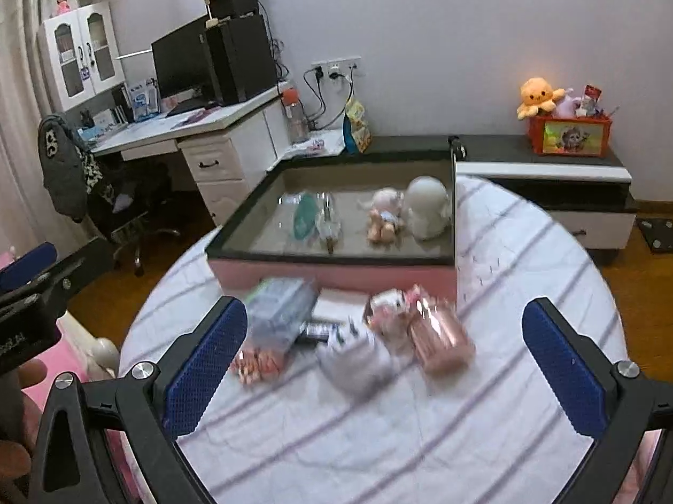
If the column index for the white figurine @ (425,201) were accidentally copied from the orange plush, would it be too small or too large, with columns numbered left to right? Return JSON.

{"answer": "too large"}

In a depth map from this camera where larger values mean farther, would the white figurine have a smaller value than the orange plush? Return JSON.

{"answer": "yes"}

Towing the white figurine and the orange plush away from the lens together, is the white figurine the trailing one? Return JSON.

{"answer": "yes"}

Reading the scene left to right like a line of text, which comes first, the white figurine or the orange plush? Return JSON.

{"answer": "the white figurine"}

